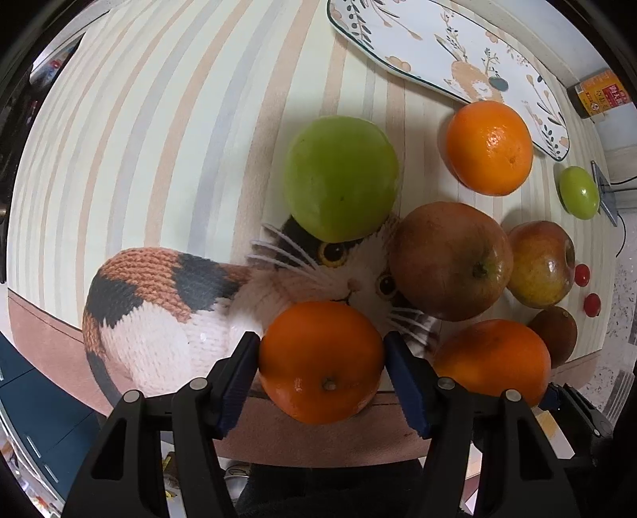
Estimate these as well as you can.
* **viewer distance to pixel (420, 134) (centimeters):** 14
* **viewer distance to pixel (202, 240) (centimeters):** 13
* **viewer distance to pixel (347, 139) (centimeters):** 9
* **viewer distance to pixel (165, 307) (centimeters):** 13
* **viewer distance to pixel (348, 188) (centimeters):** 9
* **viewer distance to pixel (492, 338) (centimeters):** 11
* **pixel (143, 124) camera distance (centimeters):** 12
